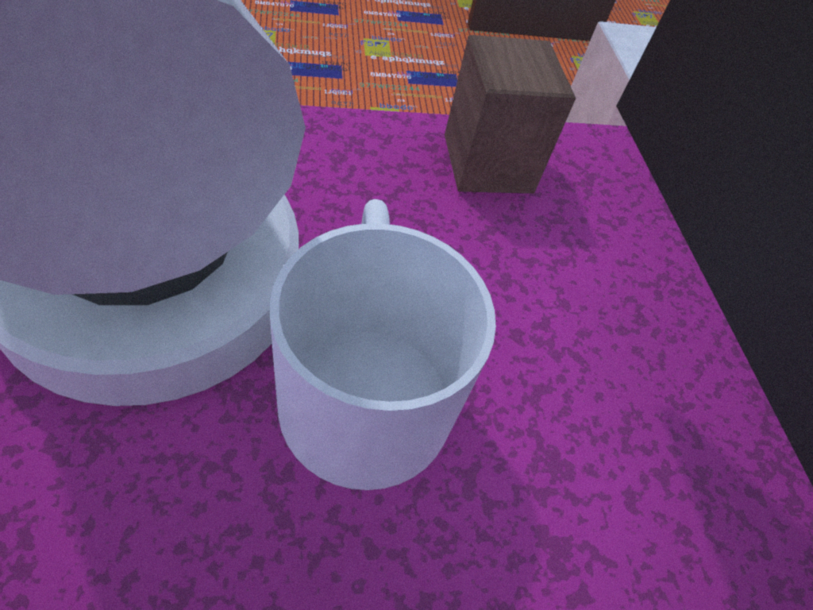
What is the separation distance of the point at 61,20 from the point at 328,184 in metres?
0.217

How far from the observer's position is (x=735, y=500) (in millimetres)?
259

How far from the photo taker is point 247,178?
18.7cm

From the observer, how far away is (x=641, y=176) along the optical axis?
0.387m

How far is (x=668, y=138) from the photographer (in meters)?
0.194

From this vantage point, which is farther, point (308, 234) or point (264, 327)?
point (308, 234)

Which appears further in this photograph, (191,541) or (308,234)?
(308,234)

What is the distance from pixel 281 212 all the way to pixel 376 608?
0.576 ft

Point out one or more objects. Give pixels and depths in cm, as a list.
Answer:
- block [506,113]: 30.7 cm

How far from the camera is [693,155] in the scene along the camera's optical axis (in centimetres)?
18.2

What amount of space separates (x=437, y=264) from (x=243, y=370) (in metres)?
0.105

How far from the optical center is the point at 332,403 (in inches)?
7.08

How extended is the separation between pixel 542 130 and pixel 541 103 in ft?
0.060

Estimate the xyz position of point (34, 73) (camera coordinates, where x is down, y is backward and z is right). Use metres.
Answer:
(-0.053, -0.130, -0.085)

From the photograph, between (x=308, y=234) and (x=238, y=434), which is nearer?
(x=238, y=434)

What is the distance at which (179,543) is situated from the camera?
0.216 m

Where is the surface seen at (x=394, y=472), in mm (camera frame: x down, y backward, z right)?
(66, -225, -5)

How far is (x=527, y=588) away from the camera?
22.4 cm
